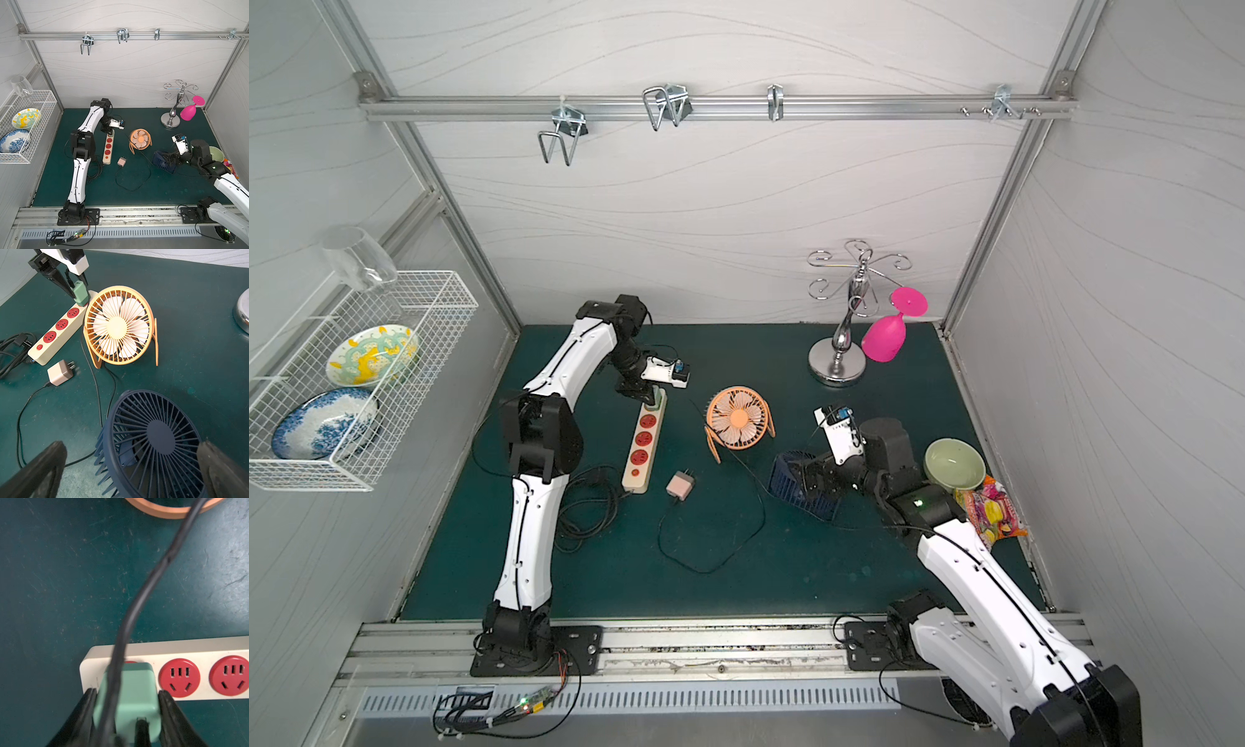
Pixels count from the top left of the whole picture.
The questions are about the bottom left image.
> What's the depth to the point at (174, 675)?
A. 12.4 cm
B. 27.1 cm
A
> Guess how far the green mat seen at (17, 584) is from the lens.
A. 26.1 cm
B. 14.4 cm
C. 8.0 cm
B
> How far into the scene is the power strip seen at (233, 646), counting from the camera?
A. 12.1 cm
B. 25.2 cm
A
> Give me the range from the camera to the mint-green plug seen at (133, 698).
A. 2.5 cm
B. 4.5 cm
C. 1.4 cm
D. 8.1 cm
D
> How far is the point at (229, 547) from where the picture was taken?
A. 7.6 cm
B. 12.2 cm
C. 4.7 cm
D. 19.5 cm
B
